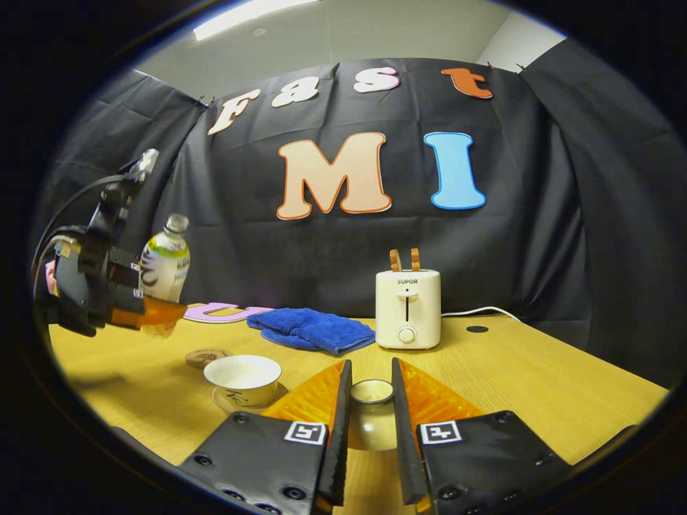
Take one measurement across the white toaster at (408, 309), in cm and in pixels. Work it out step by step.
True size ≈ 12.4 cm
Opposite edges: (376, 309), (440, 309)
Size in the image = 440 − 376 = 64 px
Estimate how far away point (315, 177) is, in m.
0.696
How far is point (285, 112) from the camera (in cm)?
73.8
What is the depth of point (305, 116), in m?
0.719
